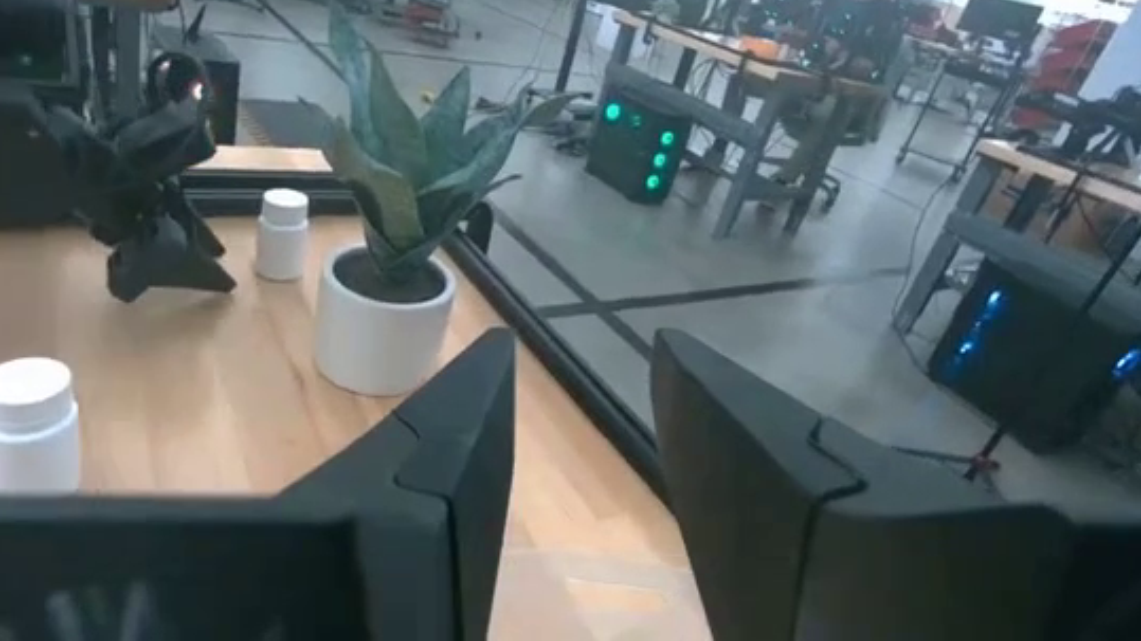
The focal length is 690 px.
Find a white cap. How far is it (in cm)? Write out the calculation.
Pixel: (26, 386)
Edge pixels: (26, 358), (26, 430)
Size in pixels = 430 - 358 = 72 px
True size ~ 3.6 cm
Distance from the camera = focal length * true size / size in pixels = 690 * 3.6 / 72 = 34.5 cm
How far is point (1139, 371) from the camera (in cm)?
245.3
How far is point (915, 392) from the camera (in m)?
2.573
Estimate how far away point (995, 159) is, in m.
2.655
